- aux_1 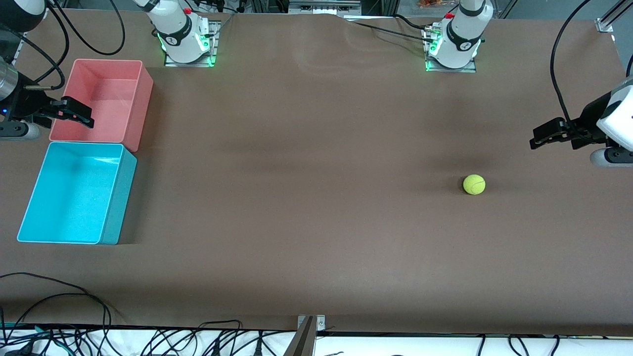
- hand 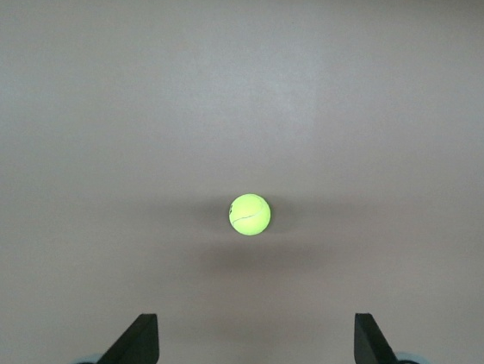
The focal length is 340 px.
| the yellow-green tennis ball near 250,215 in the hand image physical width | 6 cm. |
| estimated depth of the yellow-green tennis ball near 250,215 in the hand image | 50 cm. |
